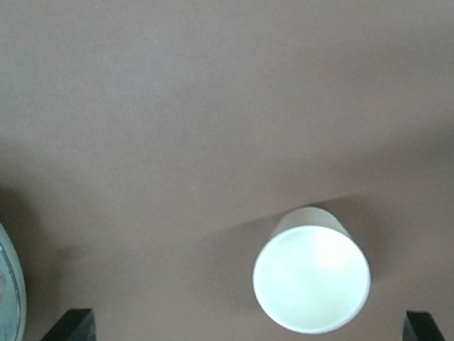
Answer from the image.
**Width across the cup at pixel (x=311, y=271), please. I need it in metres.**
About 0.078 m.

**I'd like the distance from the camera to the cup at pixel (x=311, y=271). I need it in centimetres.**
About 35.4 cm.

